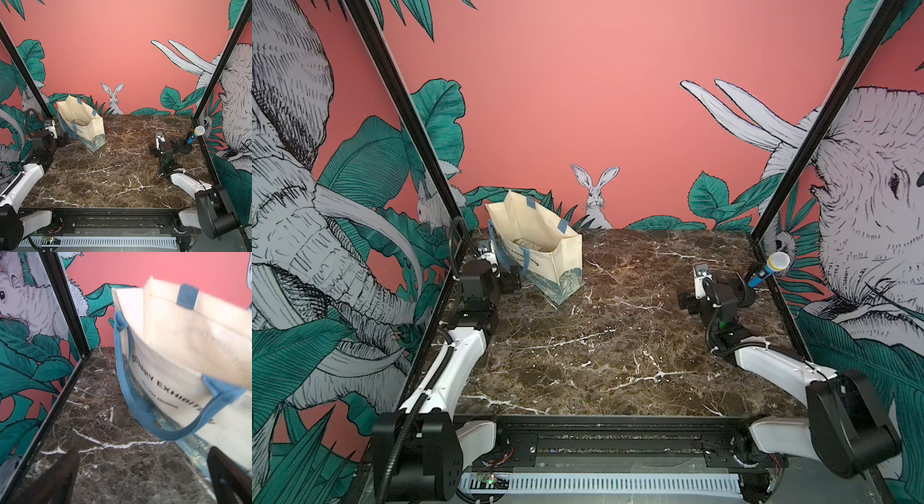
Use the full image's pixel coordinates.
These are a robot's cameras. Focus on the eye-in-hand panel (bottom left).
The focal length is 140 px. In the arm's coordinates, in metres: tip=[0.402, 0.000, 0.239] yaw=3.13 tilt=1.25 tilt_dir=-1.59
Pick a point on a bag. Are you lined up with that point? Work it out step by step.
Bag: at (239, 426)
Going straight down, the gripper lands at: (141, 496)
Gap right in the picture ≈ 0.117 m
Gap up in the picture ≈ 0.045 m
Picture right, in the arm's axes = (cos(yaw), sin(yaw)) = (cos(3.13), sin(3.13)) = (-1.000, 0.012)
Picture up, in the arm's axes = (-sin(yaw), cos(yaw)) = (-0.012, -1.000)
Move = gap right * picture right + gap up * picture up = 0.117 * (-1.000, 0.012) + 0.045 * (-0.012, -1.000) = (-0.118, -0.044) m
Goal = tip + move = (0.402, 0.000) + (-0.118, -0.044) = (0.284, -0.044) m
Length of the move = sqrt((-0.118)^2 + (-0.044)^2) = 0.126 m
Lined up (within 0.02 m)? 0.126 >= 0.02, so no
